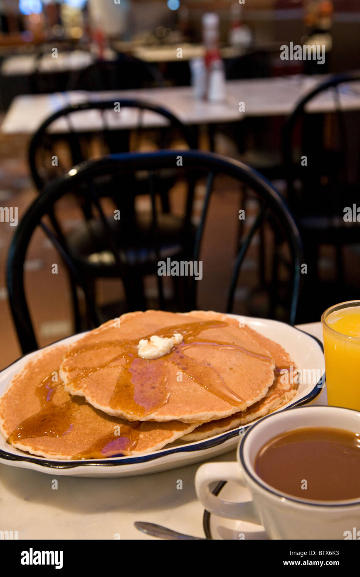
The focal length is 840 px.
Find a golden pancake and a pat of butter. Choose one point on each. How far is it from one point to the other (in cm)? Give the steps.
Golden pancake: pixel (171, 376), depth ≈ 66.3 cm
Pat of butter: pixel (157, 346), depth ≈ 68.7 cm
Gap in the image plane ≈ 2.5 cm
Depth gap = 68.7 − 66.3 = 2.4 cm
Distance = √(gap in the image plane² + depth gap²) = √(2.5² + 2.4²) = 3.5 cm
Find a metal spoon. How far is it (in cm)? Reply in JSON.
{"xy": [162, 531], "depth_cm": 59.1}
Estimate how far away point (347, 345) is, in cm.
64.4
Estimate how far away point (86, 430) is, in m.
0.64
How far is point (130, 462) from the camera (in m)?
0.61
